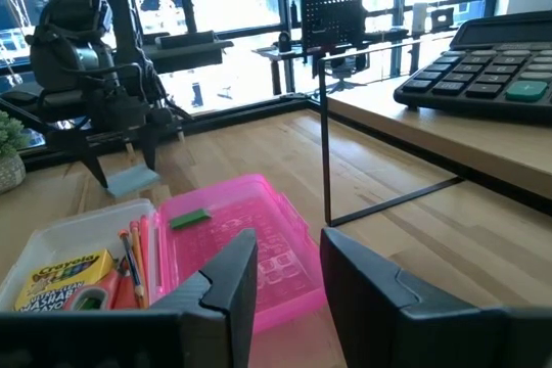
What's the straight-line gap from fingertip to the tiny green eraser near (191,217), in millimetres? Tell me briefly.
Answer:
Around 312 mm, I'd say.
